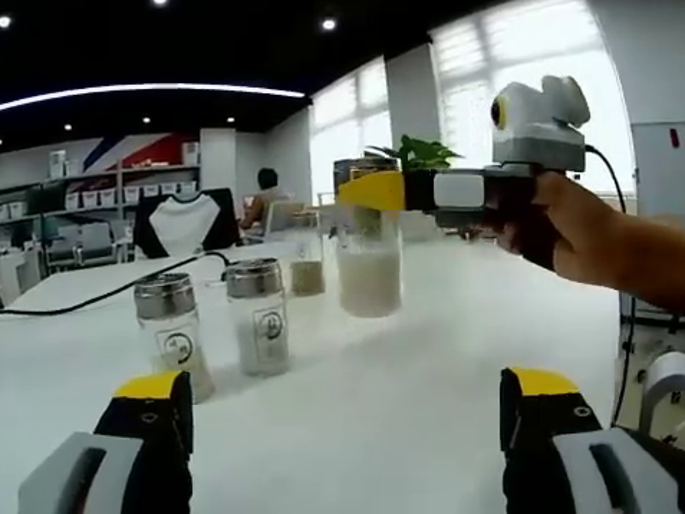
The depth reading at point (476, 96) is 2.2 m.
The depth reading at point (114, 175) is 3.6 m.
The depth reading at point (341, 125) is 3.7 m.
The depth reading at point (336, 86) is 3.6 m.
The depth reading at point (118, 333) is 0.3 m.
